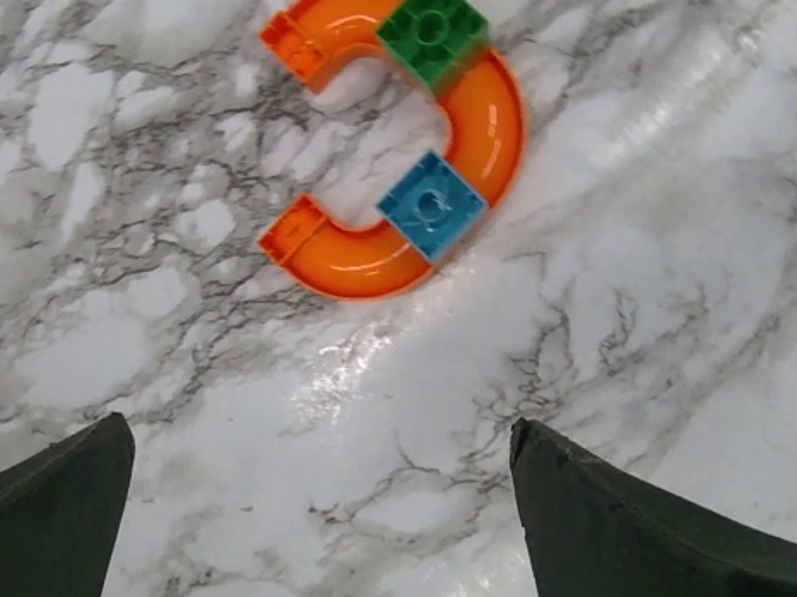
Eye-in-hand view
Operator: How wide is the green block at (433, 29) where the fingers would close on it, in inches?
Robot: 1.4 inches
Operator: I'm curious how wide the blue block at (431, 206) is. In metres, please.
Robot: 0.032 metres
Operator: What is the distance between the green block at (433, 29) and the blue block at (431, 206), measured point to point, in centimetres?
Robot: 6.8 centimetres
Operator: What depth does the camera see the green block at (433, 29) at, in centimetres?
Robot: 26.2 centimetres
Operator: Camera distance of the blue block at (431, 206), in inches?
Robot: 10.7 inches
